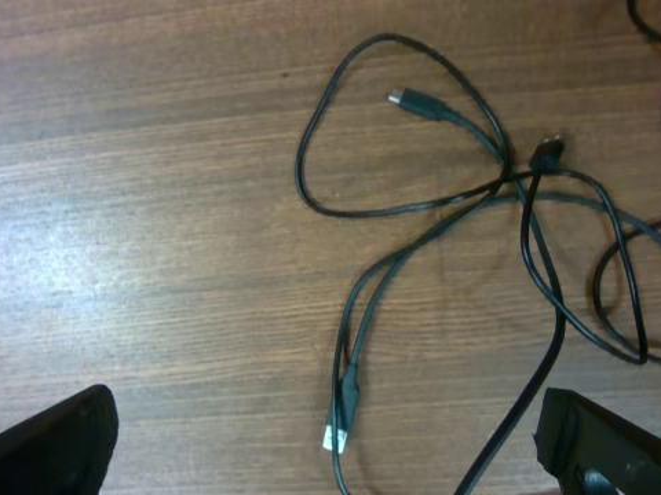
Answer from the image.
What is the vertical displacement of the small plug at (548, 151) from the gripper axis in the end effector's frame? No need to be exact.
18 mm up.
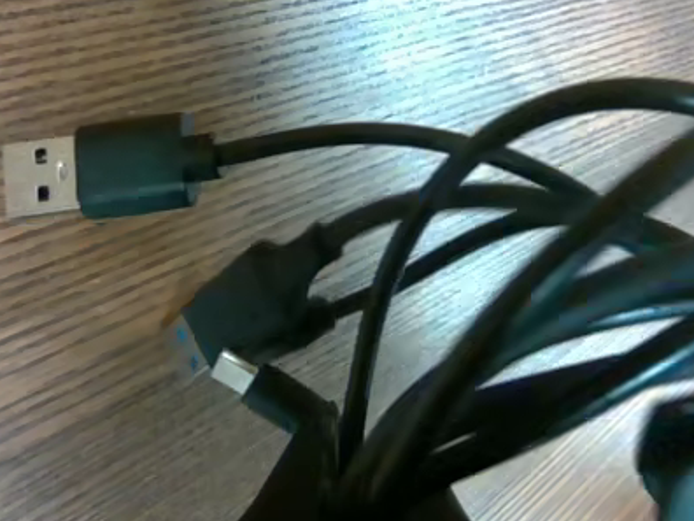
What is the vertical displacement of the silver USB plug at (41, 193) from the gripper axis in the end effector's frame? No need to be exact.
35 mm up.
